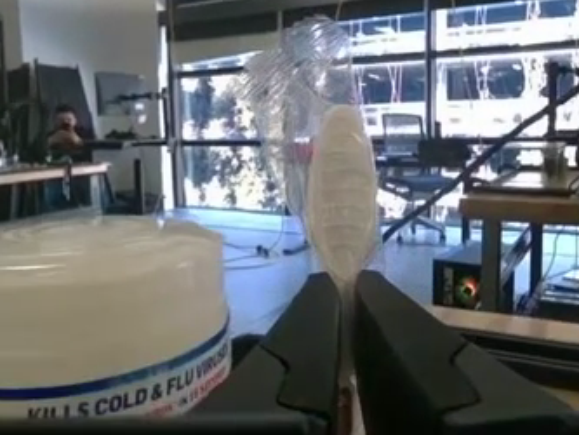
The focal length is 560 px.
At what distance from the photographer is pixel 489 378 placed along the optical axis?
6.6cm

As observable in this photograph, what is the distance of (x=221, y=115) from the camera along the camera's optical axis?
5155 millimetres

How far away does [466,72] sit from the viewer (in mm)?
4136

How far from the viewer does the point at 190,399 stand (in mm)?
182

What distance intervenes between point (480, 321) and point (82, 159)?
359.9cm

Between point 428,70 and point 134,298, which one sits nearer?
point 134,298

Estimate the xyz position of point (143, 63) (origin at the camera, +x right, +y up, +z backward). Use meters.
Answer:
(-1.358, 1.434, -5.180)

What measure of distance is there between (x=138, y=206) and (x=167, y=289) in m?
4.572

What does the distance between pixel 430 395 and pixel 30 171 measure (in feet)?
11.723

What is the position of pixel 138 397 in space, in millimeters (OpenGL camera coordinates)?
(-44, -53, -168)

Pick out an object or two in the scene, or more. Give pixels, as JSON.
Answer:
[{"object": "clear-wrapped toothbrush", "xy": [336, 192]}]

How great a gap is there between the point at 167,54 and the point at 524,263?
4.025 metres

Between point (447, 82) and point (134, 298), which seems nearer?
point (134, 298)

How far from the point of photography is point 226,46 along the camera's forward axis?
5.184 m

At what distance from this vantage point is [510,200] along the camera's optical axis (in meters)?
1.685

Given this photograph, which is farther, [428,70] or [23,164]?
[428,70]

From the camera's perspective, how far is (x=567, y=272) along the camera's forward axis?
2.760m

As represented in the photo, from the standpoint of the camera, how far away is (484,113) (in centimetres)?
410.2
